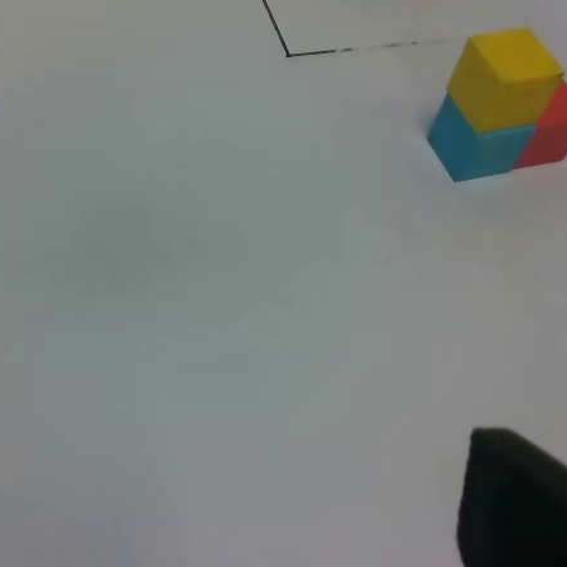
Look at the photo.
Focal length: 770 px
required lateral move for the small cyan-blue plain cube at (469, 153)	right
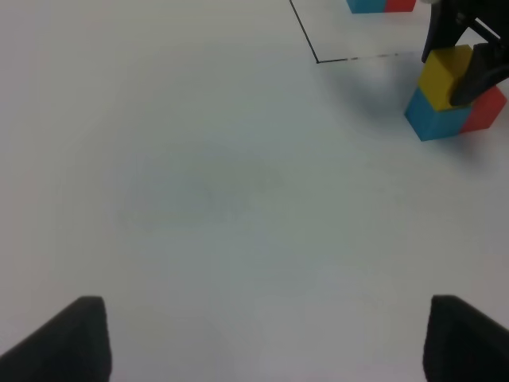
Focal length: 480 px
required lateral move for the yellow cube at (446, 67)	right
